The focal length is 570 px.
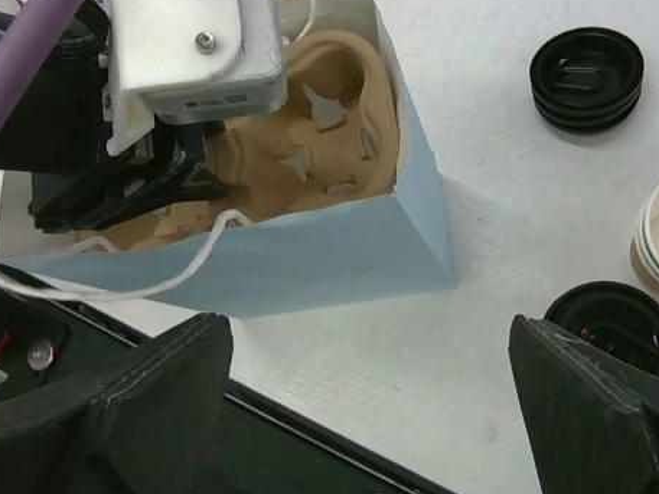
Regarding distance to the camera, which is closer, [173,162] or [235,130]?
[173,162]

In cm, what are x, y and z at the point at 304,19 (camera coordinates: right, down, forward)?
(-1.3, -12.0, 29.4)

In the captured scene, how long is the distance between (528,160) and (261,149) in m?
0.279

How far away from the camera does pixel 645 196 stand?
46.2 cm

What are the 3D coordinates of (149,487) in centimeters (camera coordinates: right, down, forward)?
(-3.0, 4.0, 9.7)

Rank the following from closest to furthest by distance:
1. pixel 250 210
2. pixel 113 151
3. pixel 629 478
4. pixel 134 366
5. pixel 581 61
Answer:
pixel 629 478 → pixel 134 366 → pixel 113 151 → pixel 250 210 → pixel 581 61

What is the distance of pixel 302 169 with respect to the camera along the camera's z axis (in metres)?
0.336

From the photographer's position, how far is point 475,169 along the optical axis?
51.1 cm

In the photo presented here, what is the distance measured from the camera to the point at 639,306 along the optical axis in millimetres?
359

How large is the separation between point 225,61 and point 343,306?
0.386 metres

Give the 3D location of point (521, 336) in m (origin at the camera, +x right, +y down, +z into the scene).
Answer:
(0.045, 0.021, 0.132)

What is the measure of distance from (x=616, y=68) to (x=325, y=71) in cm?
29.5

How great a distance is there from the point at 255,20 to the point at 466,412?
0.401 meters

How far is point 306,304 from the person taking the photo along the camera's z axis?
50.6 centimetres

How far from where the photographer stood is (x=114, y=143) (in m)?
0.188

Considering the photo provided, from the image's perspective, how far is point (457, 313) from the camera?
19.43 inches

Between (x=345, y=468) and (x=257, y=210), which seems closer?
(x=257, y=210)

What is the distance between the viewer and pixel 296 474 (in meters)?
0.512

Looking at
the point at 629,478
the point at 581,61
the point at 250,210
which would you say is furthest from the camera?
the point at 581,61

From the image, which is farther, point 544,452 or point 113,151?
point 113,151

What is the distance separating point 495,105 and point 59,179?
40.6cm

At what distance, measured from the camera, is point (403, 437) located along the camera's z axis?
1.605 ft

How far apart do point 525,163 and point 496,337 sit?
15.8 centimetres
